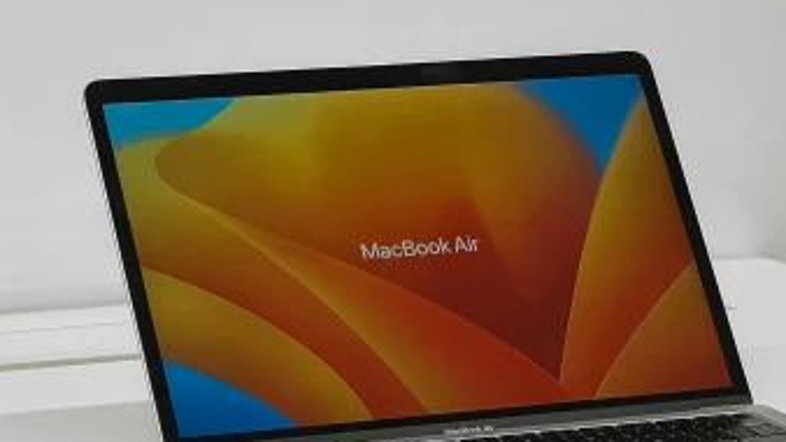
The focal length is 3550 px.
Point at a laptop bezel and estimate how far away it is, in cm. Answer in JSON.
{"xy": [382, 80], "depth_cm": 177.4}
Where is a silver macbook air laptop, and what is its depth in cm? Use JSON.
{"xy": [449, 319], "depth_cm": 172.7}
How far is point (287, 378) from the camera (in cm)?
168.2
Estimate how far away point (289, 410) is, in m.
1.675
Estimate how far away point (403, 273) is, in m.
1.732
